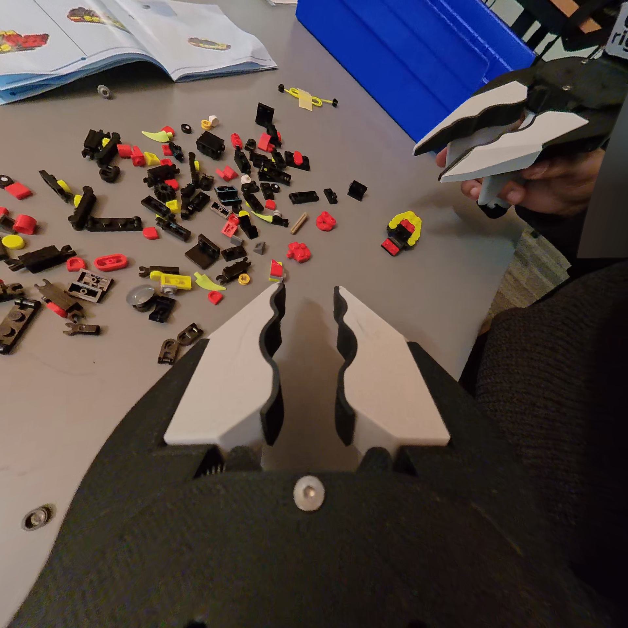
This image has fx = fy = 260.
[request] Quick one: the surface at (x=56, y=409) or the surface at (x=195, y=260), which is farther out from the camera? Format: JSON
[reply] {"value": "surface at (x=195, y=260)"}
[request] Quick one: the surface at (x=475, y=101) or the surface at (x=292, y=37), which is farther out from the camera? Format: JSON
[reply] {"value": "surface at (x=292, y=37)"}
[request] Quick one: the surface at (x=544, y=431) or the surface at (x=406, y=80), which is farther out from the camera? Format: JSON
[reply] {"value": "surface at (x=406, y=80)"}
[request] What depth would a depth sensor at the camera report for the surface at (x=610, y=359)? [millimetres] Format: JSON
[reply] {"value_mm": 168}
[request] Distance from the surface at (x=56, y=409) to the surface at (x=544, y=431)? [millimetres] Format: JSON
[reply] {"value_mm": 275}
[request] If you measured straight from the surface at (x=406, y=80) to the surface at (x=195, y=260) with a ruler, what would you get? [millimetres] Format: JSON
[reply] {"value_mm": 352}
